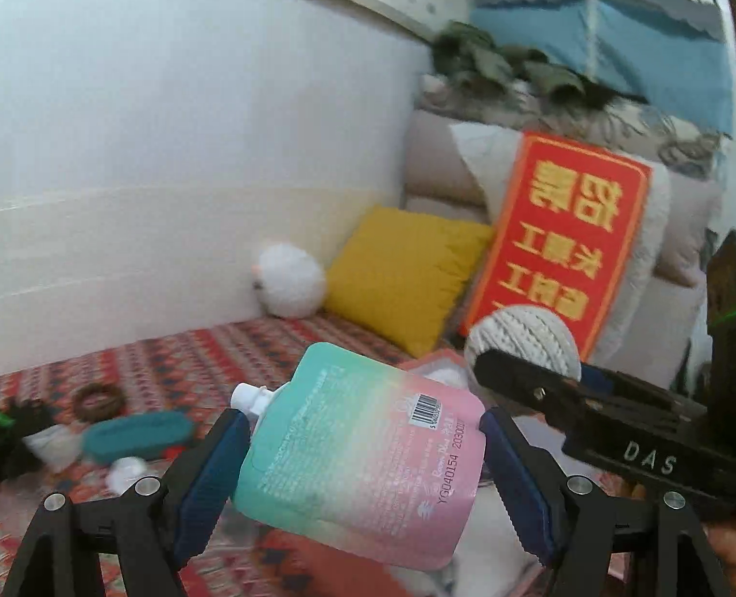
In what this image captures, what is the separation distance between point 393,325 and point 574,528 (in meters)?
0.769

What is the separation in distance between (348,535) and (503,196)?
0.839m

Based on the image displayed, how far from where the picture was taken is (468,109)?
2.847 feet

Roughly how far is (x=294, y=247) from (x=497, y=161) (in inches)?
20.91

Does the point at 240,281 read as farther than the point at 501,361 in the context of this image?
Yes

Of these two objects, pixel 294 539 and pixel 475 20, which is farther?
pixel 475 20

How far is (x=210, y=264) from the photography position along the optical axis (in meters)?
0.754

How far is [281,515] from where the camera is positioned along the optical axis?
3.01 inches

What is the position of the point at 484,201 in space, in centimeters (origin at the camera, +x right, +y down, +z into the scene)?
(29.0, -24.2, 85.0)

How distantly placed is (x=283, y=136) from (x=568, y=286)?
720 mm

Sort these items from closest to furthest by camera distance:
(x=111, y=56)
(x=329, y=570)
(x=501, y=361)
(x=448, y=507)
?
(x=448, y=507) → (x=501, y=361) → (x=329, y=570) → (x=111, y=56)

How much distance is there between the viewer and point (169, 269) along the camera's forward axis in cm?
68.7

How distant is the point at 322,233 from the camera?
0.949 metres

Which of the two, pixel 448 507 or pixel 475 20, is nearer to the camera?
pixel 448 507

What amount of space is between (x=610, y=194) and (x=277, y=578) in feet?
2.764

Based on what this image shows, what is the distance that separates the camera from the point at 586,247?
65.1cm

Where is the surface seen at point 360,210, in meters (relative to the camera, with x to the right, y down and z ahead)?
(-0.021, -0.253, 1.016)

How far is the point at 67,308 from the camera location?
53.9cm

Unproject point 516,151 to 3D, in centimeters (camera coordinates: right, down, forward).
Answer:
(34.7, -34.8, 74.9)

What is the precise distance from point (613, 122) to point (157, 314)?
3.656ft

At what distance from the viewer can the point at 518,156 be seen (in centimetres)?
73.2

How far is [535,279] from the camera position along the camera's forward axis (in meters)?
0.731

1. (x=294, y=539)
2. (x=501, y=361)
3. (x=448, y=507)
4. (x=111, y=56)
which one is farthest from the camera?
(x=111, y=56)
